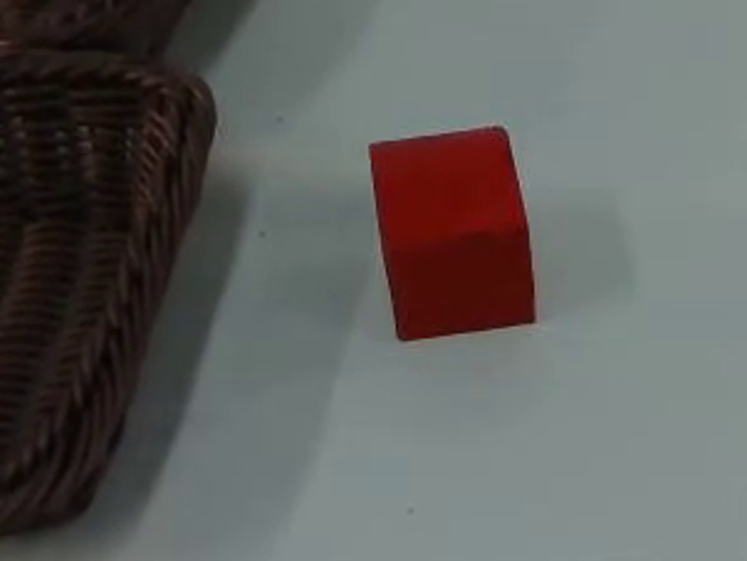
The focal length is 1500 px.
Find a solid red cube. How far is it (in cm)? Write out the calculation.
Pixel: (448, 203)
Opposite edges: (440, 137), (468, 330)
Span in the image = sqrt((468 - 440)**2 + (330 - 137)**2) = 195 px
Actual span ~ 6.5 cm
Depth = focal length * actual span / span in the image = 1500 * 6.5 / 195 = 50.0 cm
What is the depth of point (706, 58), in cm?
60.6
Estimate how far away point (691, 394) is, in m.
0.494
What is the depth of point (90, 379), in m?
0.436
